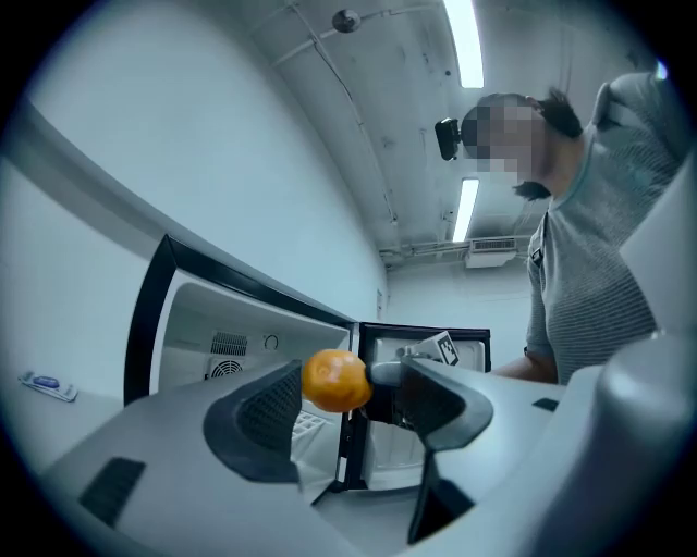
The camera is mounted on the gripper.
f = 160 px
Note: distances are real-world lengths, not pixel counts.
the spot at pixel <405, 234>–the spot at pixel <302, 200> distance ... 246.7 cm.
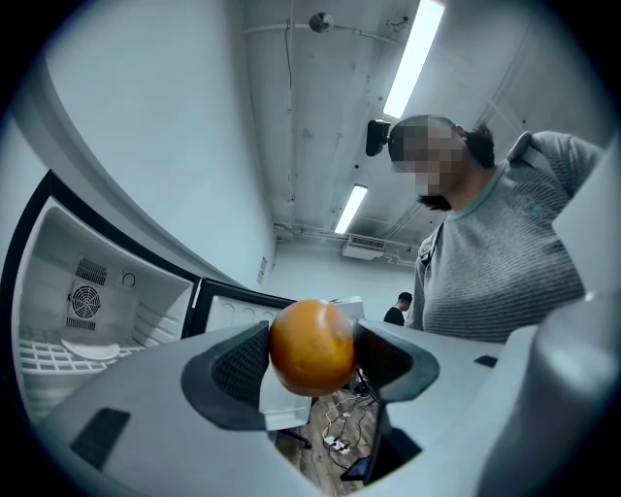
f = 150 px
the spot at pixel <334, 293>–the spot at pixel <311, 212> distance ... 206.6 cm.
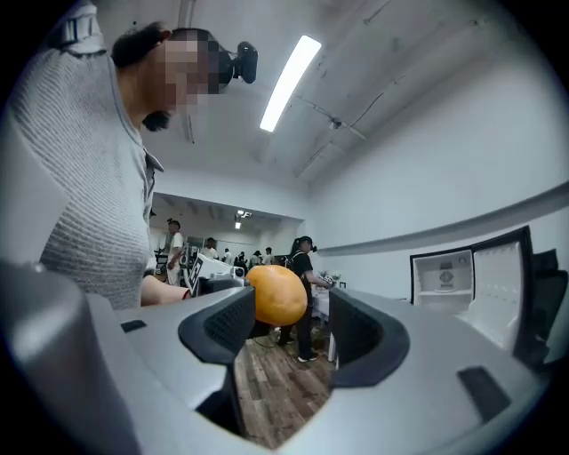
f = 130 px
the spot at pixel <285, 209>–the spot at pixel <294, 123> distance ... 162.0 cm.
